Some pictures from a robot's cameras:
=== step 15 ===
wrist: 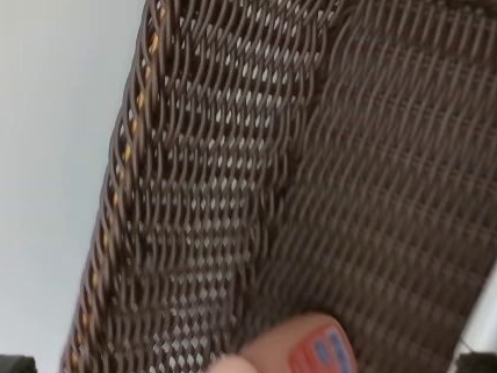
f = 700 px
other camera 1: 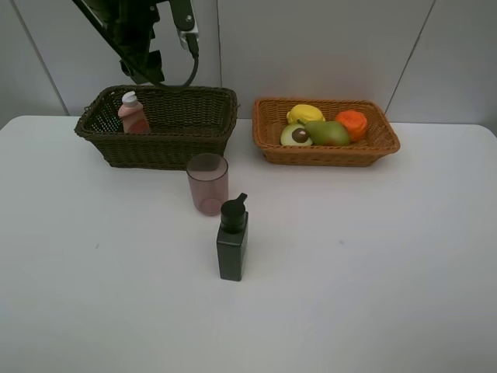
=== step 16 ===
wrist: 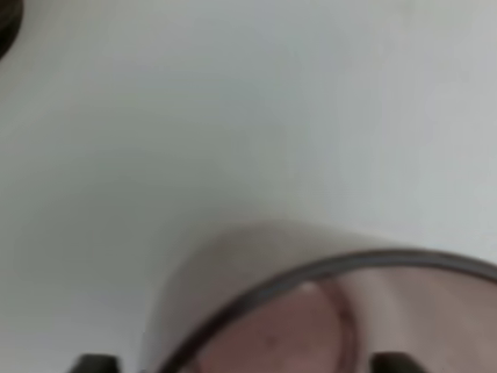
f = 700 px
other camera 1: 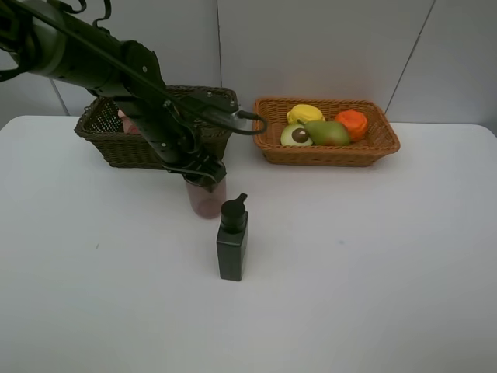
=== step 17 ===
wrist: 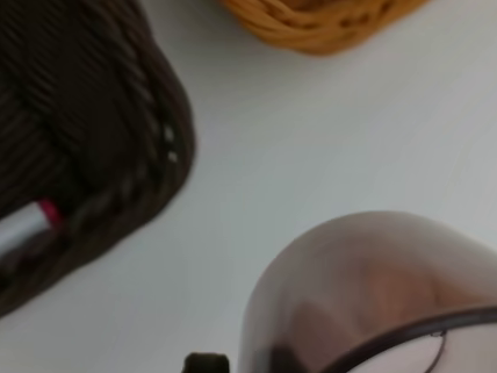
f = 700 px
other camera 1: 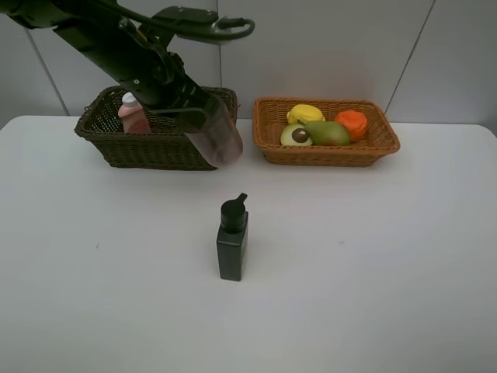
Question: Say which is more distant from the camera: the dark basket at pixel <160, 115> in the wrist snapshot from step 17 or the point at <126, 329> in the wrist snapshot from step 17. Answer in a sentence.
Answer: Between the dark basket at pixel <160, 115> in the wrist snapshot from step 17 and the point at <126, 329> in the wrist snapshot from step 17, the more distant from the lens is the point at <126, 329> in the wrist snapshot from step 17.

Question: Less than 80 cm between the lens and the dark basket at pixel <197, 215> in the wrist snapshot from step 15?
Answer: yes

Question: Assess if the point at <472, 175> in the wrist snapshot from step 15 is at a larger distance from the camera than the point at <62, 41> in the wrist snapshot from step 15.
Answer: no

